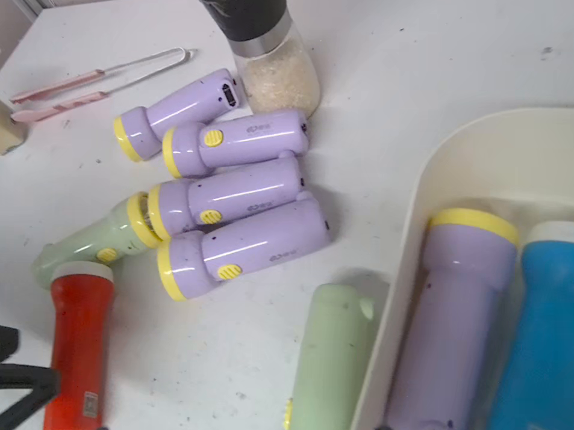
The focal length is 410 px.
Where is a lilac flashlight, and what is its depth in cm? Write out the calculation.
Position in the image: (283, 233)
Edge pixels: (160, 276), (321, 214)
Apparent size = √((321 - 160)² + (276 - 214)²) = 173 px
Real size ≈ 11.9 cm
Depth = focal length × real size / apparent size = 410 × 11.9 / 173 = 28.2 cm
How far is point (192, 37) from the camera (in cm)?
48.4
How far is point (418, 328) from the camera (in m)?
0.215
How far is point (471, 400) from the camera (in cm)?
19.9
